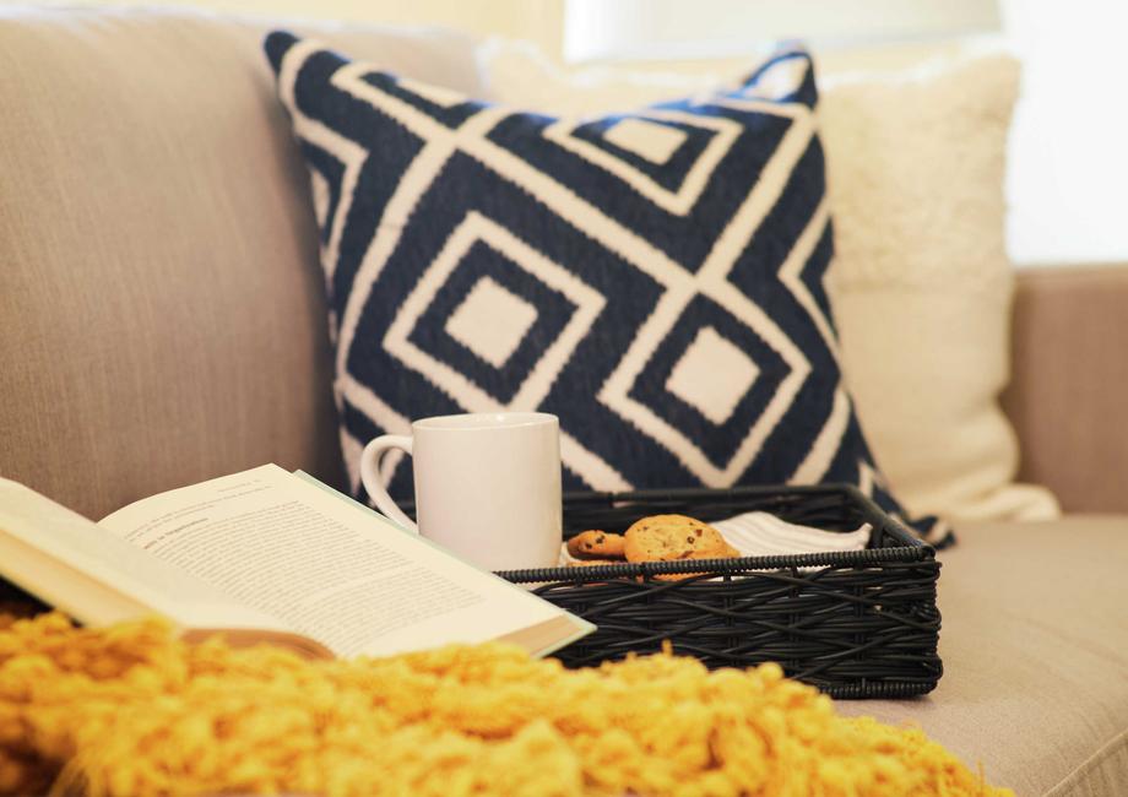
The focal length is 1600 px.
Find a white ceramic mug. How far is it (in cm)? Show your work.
Location: (481, 486)
Edges: (365, 449), (559, 510)
Apparent size = √((559 − 365)² + (510 − 449)²) = 203 px
True size ≈ 11.3 cm
Depth = focal length × true size ÷ apparent size = 1600 × 11.3 ÷ 203 = 89.1 cm
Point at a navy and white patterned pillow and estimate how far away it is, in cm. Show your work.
Location: (585, 272)
Edges: (310, 169), (938, 527)
Apparent size = √((938 − 310)² + (527 − 169)²) = 723 px
True size ≈ 50.2 cm
Depth = focal length × true size ÷ apparent size = 1600 × 50.2 ÷ 723 = 111.1 cm
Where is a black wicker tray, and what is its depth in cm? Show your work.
Location: (763, 592)
Edges: (498, 574), (939, 614)
Apparent size = √((939 − 498)² + (614 − 574)²) = 443 px
True size ≈ 23.3 cm
Depth = focal length × true size ÷ apparent size = 1600 × 23.3 ÷ 443 = 84.2 cm
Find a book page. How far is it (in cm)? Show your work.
Location: (327, 564)
Edges: (114, 513), (589, 627)
Apparent size = √((589 − 114)² + (627 − 513)²) = 488 px
True size ≈ 24.7 cm
Depth = focal length × true size ÷ apparent size = 1600 × 24.7 ÷ 488 = 81.0 cm
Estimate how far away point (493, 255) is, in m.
1.11
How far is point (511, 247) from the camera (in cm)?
110.6
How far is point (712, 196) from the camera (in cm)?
112.7
